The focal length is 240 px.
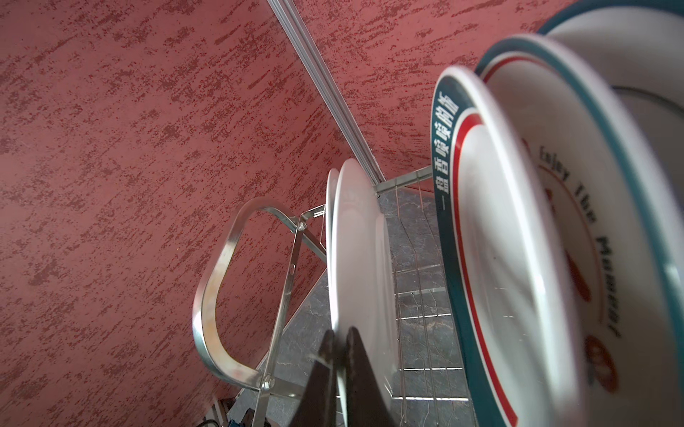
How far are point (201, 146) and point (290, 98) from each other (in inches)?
8.74

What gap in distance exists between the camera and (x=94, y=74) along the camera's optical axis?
36.6 cm

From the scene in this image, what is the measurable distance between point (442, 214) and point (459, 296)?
7.0cm

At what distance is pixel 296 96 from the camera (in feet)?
1.89

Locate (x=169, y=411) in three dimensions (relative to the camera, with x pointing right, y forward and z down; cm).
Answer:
(-38.2, 54.6, 43.3)

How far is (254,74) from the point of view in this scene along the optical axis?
0.51m

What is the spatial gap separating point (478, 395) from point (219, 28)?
2.009 feet

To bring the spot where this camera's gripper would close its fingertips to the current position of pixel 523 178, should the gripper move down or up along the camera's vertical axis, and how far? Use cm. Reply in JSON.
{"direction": "up", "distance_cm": 5.7}

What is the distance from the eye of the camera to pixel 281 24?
520mm

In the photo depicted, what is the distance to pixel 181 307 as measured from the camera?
1.685ft

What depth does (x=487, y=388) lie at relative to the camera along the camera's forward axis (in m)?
0.16

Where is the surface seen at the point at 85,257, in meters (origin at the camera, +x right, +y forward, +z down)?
(-0.423, 0.403, 0.078)

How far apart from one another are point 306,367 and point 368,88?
0.61m

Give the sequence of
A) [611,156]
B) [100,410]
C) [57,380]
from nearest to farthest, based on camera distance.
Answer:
[611,156] → [57,380] → [100,410]

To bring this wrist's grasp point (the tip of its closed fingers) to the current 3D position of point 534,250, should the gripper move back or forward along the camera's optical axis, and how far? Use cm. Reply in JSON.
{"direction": "back", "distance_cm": 4.1}

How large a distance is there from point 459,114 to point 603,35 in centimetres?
6.6

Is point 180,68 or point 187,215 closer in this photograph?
point 180,68

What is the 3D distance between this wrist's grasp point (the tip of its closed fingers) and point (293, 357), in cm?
57.3

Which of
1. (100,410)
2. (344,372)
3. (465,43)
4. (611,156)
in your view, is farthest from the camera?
(100,410)

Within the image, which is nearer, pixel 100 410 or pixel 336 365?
pixel 336 365

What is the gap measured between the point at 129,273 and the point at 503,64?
59.4 cm

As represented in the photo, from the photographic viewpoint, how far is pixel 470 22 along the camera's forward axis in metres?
0.33

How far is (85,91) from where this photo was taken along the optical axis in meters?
0.36

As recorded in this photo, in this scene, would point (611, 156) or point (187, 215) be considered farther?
point (187, 215)

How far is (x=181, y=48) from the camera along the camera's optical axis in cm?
42.3

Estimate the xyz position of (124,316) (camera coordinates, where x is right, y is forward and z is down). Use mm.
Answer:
(-403, 454, 193)

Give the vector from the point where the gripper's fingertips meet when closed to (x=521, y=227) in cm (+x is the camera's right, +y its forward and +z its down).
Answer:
(4.4, -3.8, -4.6)
